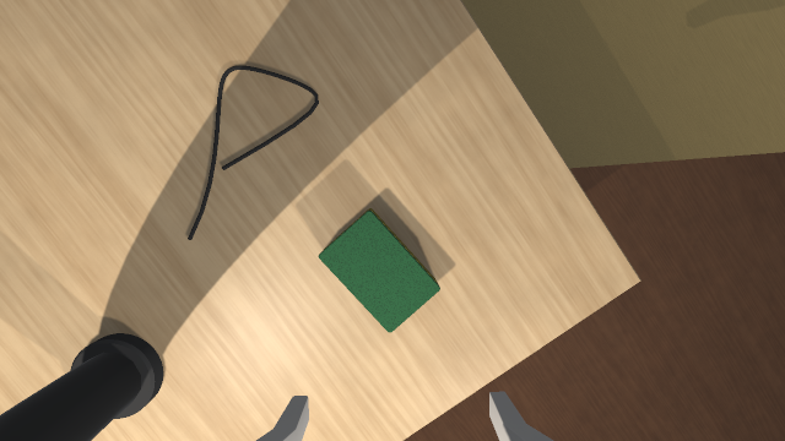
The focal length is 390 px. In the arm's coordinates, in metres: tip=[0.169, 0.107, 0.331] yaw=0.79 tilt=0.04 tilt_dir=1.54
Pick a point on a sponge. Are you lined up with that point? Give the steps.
Sponge: at (379, 271)
Where the gripper would land: (389, 277)
Error right in the image ≈ -0.010 m
Error up in the image ≈ 0.006 m
Image right, in the arm's axes = (cos(yaw), sin(yaw)) = (cos(0.79), sin(0.79)) = (0.704, 0.710)
Image up, in the arm's axes = (-sin(yaw), cos(yaw)) = (-0.710, 0.704)
Move = error right * image right + error up * image up = -0.010 * (0.704, 0.710) + 0.006 * (-0.710, 0.704) = (-0.011, -0.003) m
New position = tip + move = (0.169, 0.107) + (-0.011, -0.003) = (0.158, 0.104) m
Distance to move = sqrt((-0.011)^2 + (-0.003)^2) = 0.011 m
Lined up (within 0.02 m)? 0.011 < 0.02, so yes
